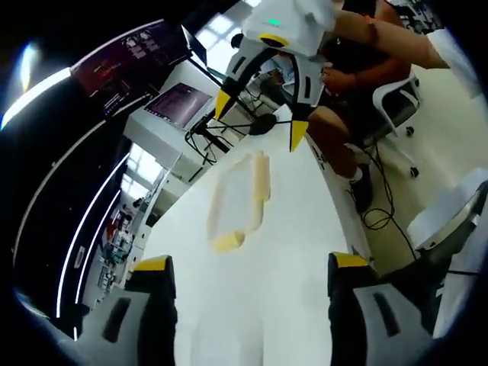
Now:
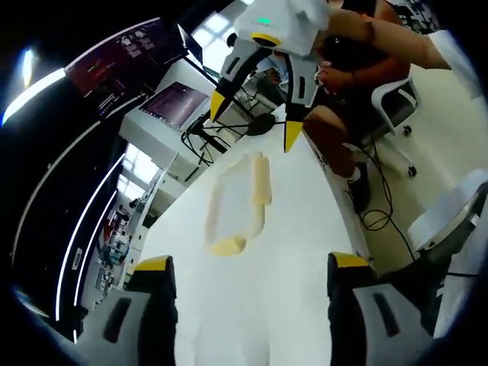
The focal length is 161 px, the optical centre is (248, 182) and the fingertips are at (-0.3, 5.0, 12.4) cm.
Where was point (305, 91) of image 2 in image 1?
[311, 91]
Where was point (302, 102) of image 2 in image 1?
[308, 102]
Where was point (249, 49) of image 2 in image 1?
[255, 50]
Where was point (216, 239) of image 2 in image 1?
[216, 235]
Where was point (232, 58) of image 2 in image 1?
[238, 57]
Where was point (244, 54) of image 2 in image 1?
[249, 54]
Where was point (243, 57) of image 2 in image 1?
[249, 57]
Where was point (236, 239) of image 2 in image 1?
[236, 234]
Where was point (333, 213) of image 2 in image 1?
[331, 212]
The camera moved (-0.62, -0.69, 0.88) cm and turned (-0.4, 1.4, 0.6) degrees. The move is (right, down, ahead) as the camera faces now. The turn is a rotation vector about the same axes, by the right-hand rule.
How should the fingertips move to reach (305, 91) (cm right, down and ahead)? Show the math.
In image 1: (311, 91)
Lens distortion: too large to triangulate
Depth by eye: about 15.3 cm
Right of the camera: about 6.5 cm
Down from the camera: about -10.2 cm
Offset = (right, down, depth) - fingertips = (6.5, -10.2, 15.3) - (-0.3, 5.0, 12.4) = (6.8, -15.2, 2.9) cm
Between the fingers? no
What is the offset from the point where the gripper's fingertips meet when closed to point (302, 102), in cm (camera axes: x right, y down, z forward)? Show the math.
In image 1: (308, 102)
Lens distortion: too large to triangulate
Depth by eye: about 16.1 cm
Right of the camera: about 6.2 cm
Down from the camera: about -9.2 cm
Offset = (right, down, depth) - fingertips = (6.2, -9.2, 16.1) - (-0.3, 5.0, 12.4) = (6.5, -14.2, 3.7) cm
Between the fingers? no
